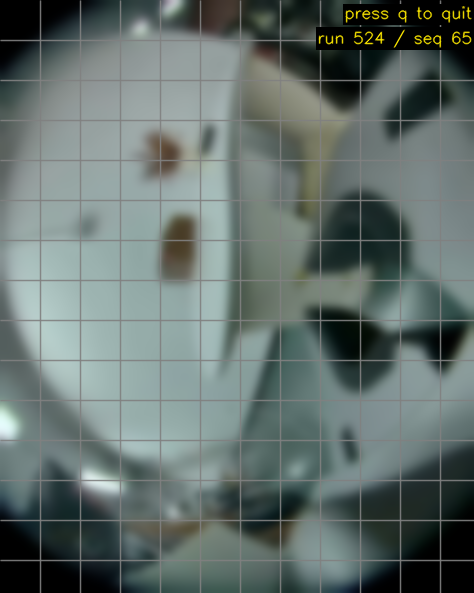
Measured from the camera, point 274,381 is 116.1 centimeters away.
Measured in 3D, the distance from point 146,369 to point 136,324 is 36.9 centimeters.
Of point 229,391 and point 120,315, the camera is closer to point 120,315.
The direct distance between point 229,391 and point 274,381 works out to 44.1 centimeters.
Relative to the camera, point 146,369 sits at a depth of 81.7 centimeters.
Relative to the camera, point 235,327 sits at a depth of 16.3 centimeters.
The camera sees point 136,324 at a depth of 71.1 centimeters.
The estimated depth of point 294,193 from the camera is 85.7 centimeters.
